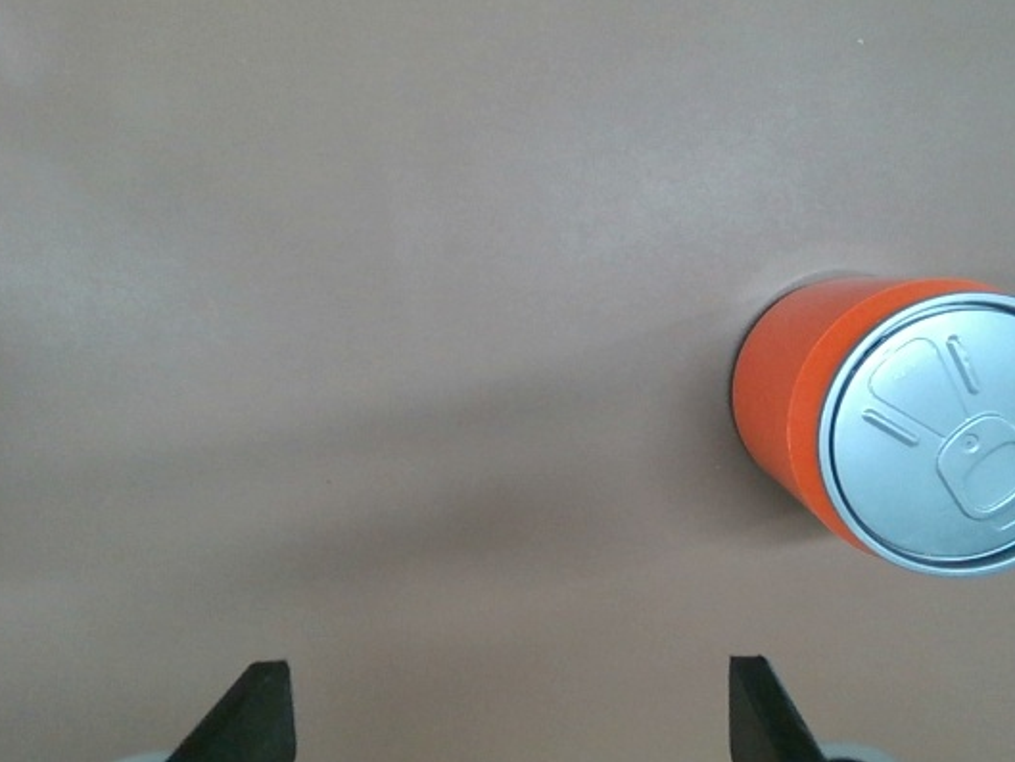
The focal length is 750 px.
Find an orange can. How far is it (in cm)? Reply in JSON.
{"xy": [933, 413], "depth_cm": 42.0}
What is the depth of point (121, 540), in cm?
65.9
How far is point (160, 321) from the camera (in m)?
0.626
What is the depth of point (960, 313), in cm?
41.1
